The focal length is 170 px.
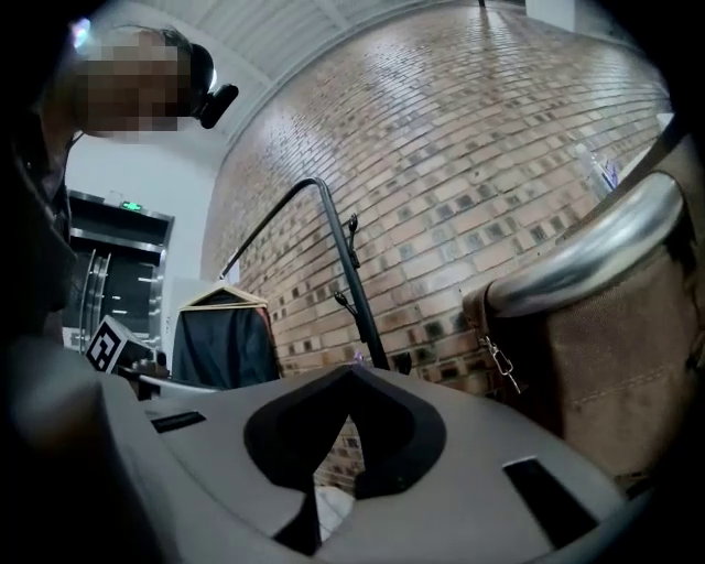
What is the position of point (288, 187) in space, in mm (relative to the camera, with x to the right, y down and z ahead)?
(-392, -570, 894)

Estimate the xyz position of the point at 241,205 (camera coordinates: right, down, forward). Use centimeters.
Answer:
(-101.4, -69.9, 128.1)

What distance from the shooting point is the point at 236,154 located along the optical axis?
197.5 cm

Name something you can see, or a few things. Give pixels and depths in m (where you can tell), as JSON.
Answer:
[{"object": "wooden hanger", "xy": [209, 297]}, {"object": "pole", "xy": [356, 296], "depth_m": 0.308}]

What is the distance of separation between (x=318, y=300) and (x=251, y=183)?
1375 mm

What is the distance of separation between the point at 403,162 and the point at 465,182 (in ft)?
0.790

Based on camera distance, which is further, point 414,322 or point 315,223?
point 315,223

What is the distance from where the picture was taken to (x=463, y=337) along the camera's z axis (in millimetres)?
390

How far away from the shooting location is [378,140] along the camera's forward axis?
605 millimetres

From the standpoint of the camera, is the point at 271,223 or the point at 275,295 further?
the point at 271,223

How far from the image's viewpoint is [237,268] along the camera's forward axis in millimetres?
1120

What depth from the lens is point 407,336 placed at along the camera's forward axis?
469 mm

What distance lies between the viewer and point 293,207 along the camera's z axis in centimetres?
83.3

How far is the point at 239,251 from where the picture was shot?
2.217 ft

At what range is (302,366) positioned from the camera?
669mm

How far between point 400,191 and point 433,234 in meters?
0.203

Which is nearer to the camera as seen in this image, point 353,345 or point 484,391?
point 484,391

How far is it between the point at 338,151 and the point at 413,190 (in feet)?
1.626
